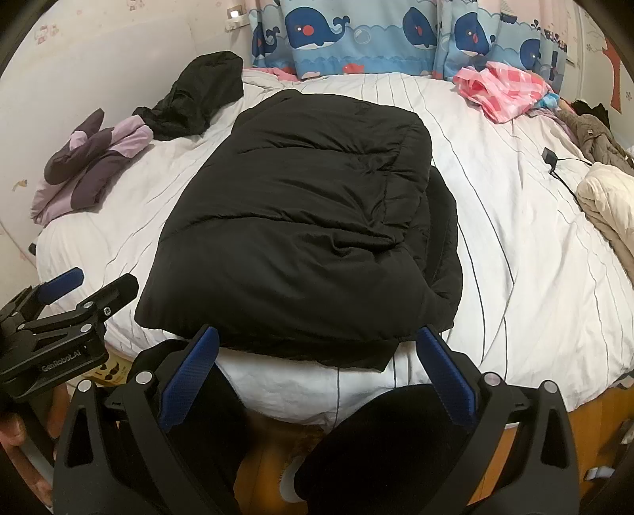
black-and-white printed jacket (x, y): Not in the image.
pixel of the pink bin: No pink bin visible.
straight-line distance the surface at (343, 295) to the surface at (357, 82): 1.047 metres.
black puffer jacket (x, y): (293, 222)
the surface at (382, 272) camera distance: 0.150 metres.
